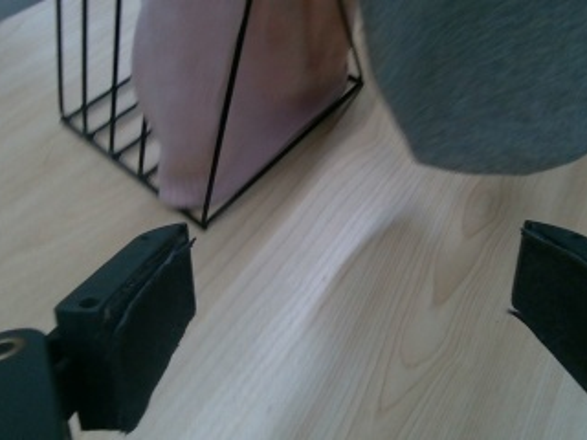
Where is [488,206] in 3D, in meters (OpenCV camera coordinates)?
(0.138, -0.010, 0.274)

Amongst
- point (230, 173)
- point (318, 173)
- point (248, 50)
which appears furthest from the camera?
point (318, 173)

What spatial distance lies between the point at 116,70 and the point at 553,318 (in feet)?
1.112

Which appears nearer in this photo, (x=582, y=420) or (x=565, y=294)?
(x=565, y=294)

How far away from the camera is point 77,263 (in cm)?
25.3

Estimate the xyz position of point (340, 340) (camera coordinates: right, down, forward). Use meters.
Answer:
(0.027, 0.068, 0.225)

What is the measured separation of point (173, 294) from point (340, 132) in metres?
0.249

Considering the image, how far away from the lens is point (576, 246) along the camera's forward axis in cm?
7.7

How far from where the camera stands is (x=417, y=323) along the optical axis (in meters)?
0.230

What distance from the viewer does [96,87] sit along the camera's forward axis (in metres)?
0.342

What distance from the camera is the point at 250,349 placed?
0.734 ft

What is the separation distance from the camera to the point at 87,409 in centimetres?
6.7

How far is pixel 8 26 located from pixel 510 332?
499 mm

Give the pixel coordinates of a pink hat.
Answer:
(243, 83)

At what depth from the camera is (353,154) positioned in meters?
0.301

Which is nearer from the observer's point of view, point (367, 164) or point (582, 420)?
point (582, 420)

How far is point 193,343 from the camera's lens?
0.226 m

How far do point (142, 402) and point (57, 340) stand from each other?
0.066 feet
